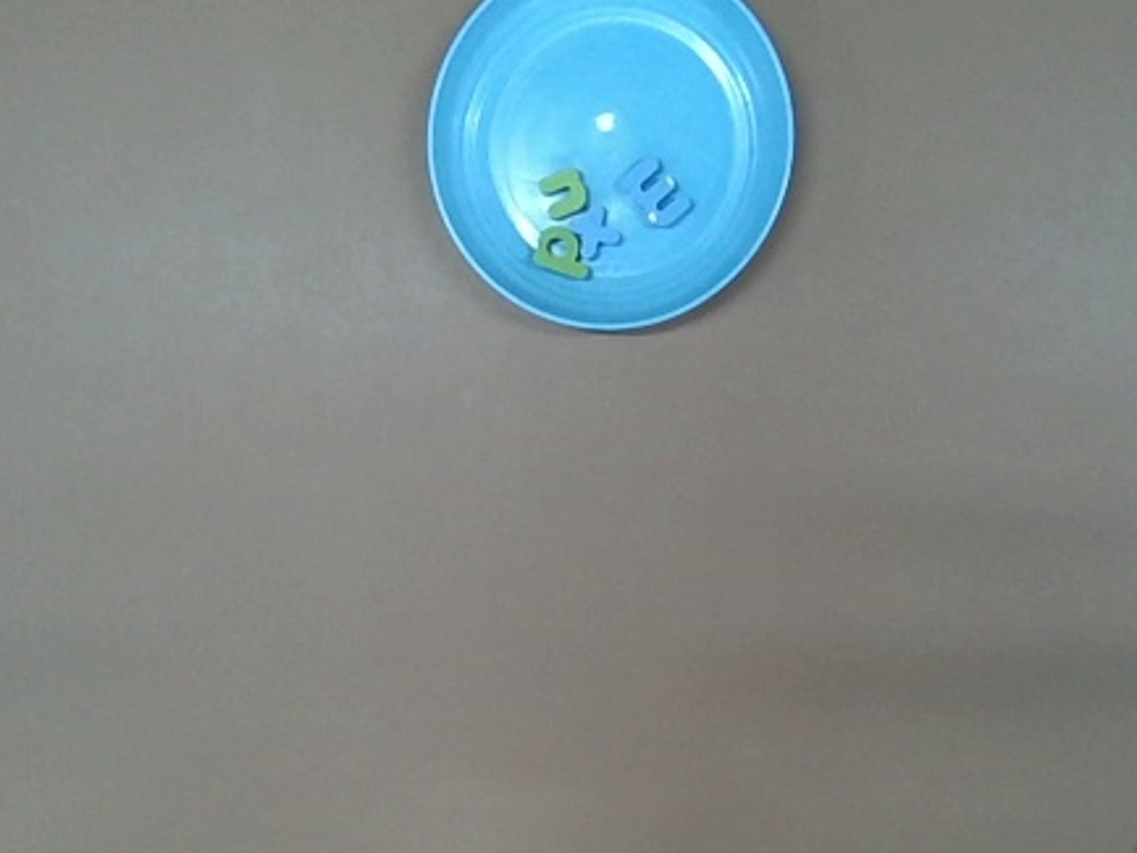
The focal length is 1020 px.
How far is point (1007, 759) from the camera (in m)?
0.624
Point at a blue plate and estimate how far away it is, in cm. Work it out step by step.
Position in the image: (610, 119)
Opposite edges: (478, 270), (744, 5)
Size in pixels = √((744 - 478)² + (270 - 5)²) = 375 px
True size ≈ 19.8 cm
Depth = focal length · true size / size in pixels = 1020 · 19.8 / 375 = 53.9 cm
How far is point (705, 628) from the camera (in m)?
0.619
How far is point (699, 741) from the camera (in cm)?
63.2
